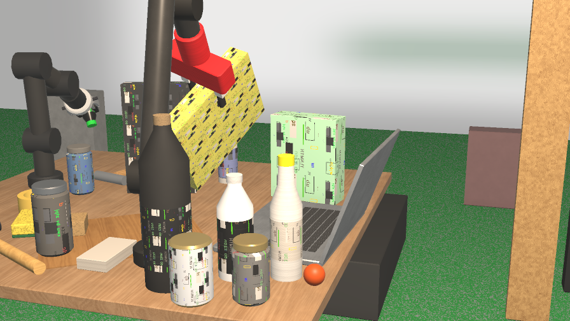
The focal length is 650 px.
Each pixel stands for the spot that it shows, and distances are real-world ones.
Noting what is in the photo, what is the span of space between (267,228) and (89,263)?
1.281 ft

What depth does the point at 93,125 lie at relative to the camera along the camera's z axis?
2045 mm

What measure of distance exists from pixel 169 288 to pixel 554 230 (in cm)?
160.0

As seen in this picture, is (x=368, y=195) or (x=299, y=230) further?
(x=368, y=195)

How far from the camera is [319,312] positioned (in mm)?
1109

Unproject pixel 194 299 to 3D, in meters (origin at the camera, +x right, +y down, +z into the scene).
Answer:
(-0.151, 0.232, 1.095)

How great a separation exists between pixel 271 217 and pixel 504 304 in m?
1.654

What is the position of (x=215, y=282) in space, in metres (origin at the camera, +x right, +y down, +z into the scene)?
(-0.128, 0.223, 1.198)

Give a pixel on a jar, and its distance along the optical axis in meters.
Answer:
(51, 218), 1.285 meters

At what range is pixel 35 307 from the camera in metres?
2.497

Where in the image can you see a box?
(105,255)

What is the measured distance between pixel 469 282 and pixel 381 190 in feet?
3.791

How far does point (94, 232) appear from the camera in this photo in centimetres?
144.2

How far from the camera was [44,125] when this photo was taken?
174.2 centimetres

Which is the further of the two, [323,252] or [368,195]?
[368,195]

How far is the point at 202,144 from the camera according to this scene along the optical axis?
154.6cm

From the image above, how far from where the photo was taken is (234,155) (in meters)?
1.811

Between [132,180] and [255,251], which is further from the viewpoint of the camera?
[132,180]

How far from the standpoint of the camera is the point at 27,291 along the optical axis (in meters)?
1.175

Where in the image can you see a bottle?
[232,221]
